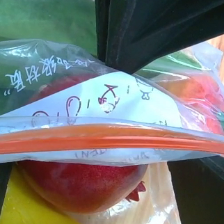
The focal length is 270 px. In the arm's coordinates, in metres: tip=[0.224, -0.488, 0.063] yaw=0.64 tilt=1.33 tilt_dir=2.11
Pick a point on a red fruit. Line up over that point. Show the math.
Red fruit: pixel (73, 185)
Spot straight below the gripper: (90, 134)
Gap right in the picture ≈ -0.015 m
Gap up in the picture ≈ -0.031 m
Picture right, in the arm's axes = (cos(yaw), sin(yaw)) = (cos(0.64), sin(0.64)) = (0.802, 0.597)
Picture up, in the arm's axes = (-sin(yaw), cos(yaw)) = (-0.597, 0.802)
Move = gap right × picture right + gap up × picture up = -0.015 × (0.802, 0.597) + (-0.031) × (-0.597, 0.802) = (0.006, -0.034) m
Goal = tip + move = (0.224, -0.488) + (0.006, -0.034) = (0.230, -0.522) m
Length of the move = √(0.006² + (-0.034)²) = 0.035 m
Lined up already (within 0.02 m)? 0.035 ≥ 0.02, so no
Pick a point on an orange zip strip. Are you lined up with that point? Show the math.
Orange zip strip: pixel (73, 136)
Spot straight below the gripper: (90, 134)
Gap right in the picture ≈ -0.030 m
Gap up in the picture ≈ -0.024 m
Picture right, in the arm's axes = (cos(yaw), sin(yaw)) = (cos(0.64), sin(0.64)) = (0.802, 0.597)
Picture up, in the arm's axes = (-sin(yaw), cos(yaw)) = (-0.597, 0.802)
Move = gap right × picture right + gap up × picture up = -0.030 × (0.802, 0.597) + (-0.024) × (-0.597, 0.802) = (-0.010, -0.037) m
Goal = tip + move = (0.224, -0.488) + (-0.010, -0.037) = (0.214, -0.525) m
Length of the move = √((-0.010)² + (-0.037)²) = 0.038 m
Lined up (within 0.02 m)? 0.038 ≥ 0.02, so no
